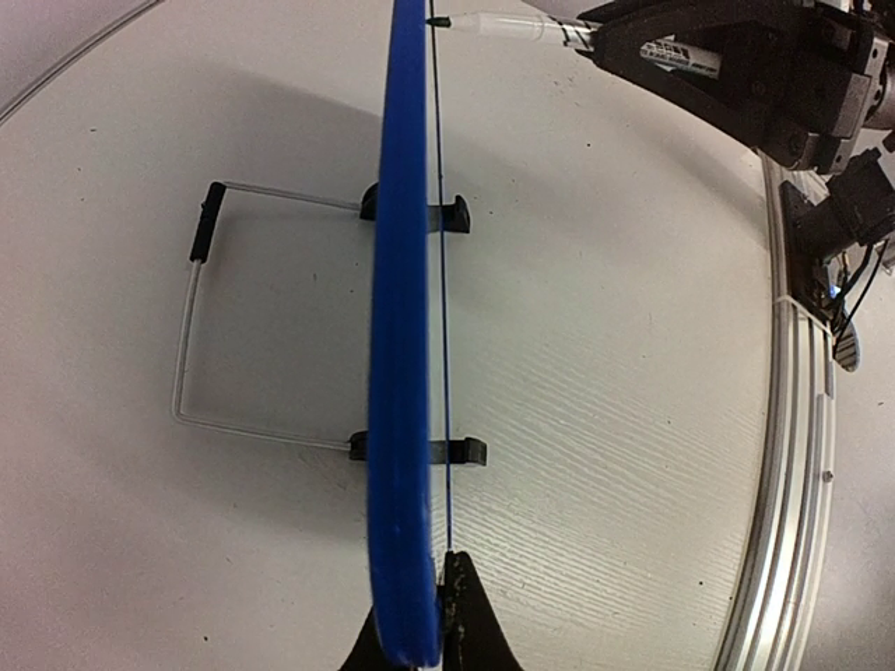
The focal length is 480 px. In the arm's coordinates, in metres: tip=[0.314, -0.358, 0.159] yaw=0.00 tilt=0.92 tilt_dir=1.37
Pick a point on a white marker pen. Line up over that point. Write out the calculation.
White marker pen: at (504, 23)
Where the gripper would land: (361, 551)
Offset right in the picture: about 0.011 m
Offset up in the picture: about 0.145 m
Picture right, in the arm's axes = (cos(yaw), sin(yaw)) = (cos(0.00), sin(0.00)) = (1.000, 0.000)
Picture up, in the arm's axes = (-sin(yaw), cos(yaw)) = (0.000, 1.000)
Move = offset right * picture right + offset up * picture up = 0.011 * (1.000, 0.000) + 0.145 * (0.000, 1.000) = (0.011, 0.145) m
Goal = tip + move = (0.314, -0.358) + (0.011, 0.145) = (0.325, -0.213) m
Length of the move = sqrt(0.011^2 + 0.145^2) = 0.145 m
Already lined up (within 0.02 m)? 0.145 >= 0.02, so no
